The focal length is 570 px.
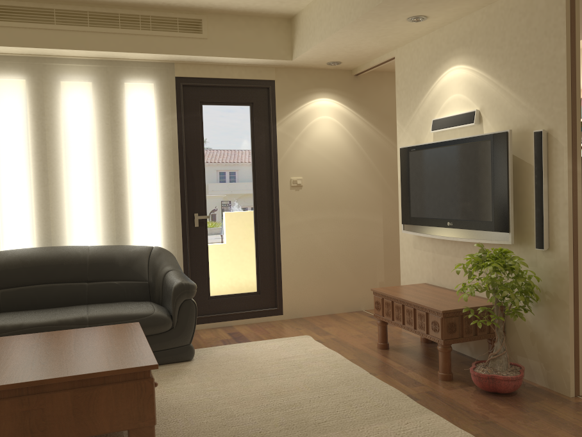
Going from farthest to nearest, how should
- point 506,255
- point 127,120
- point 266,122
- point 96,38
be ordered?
point 266,122 → point 127,120 → point 96,38 → point 506,255

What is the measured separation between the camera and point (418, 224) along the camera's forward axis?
15.8ft

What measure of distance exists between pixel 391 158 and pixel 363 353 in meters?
2.49

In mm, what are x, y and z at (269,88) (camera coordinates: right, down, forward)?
(-218, -1317, 5778)

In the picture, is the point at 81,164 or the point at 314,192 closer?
the point at 81,164

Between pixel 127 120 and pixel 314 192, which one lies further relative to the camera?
pixel 314 192

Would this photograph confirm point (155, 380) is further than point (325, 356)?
No

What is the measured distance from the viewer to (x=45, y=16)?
476 cm

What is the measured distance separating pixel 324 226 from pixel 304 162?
0.71m

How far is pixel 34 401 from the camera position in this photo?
271 cm

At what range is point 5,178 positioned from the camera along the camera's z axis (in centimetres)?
496

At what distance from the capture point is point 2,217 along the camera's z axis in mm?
4958

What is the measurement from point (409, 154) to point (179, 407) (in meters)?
2.77

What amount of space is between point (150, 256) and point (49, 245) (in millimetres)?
906

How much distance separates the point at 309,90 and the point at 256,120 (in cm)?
67

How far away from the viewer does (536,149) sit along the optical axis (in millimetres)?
3632

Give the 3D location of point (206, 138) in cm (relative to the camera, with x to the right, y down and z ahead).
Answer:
(-84, -79, 563)

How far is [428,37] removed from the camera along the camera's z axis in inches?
187

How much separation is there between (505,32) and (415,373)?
246 cm

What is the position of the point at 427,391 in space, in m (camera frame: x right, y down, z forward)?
(0.89, 1.13, 3.71)

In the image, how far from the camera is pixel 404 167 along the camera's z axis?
16.3 ft

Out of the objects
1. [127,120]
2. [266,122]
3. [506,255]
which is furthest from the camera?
[266,122]

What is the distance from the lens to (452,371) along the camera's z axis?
4.10m
